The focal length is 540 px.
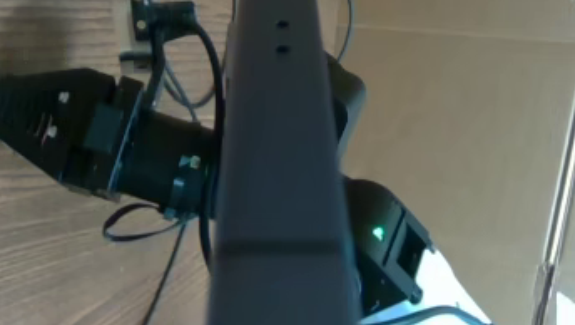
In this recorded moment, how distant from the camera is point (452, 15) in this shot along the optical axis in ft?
3.164

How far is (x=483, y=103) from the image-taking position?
961mm

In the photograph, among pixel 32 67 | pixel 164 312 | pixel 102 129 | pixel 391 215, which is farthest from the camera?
pixel 164 312

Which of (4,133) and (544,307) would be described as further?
(544,307)

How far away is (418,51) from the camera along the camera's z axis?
989mm

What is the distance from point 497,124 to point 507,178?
9.6 cm

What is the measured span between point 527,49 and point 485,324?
0.704 meters

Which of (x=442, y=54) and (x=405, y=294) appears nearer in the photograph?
(x=405, y=294)

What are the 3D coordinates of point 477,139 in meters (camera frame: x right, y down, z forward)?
(0.338, -0.040, 0.972)

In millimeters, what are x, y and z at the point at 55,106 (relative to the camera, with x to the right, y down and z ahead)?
(-132, -32, 309)

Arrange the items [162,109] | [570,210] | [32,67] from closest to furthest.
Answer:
[32,67]
[162,109]
[570,210]

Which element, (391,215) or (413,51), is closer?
(391,215)

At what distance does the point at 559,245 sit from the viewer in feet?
3.095

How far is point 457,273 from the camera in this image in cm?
100.9

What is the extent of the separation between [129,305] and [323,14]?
24.45 inches

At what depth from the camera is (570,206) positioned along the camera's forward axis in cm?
93.1

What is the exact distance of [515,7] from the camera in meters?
0.927

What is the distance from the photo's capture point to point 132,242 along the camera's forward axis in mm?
526

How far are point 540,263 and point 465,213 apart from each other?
154 millimetres

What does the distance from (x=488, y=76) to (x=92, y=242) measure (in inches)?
29.30

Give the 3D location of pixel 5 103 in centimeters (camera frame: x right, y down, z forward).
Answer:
(-16.2, -3.4, 31.1)

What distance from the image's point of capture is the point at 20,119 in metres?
0.309

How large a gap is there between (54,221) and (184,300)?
247 millimetres
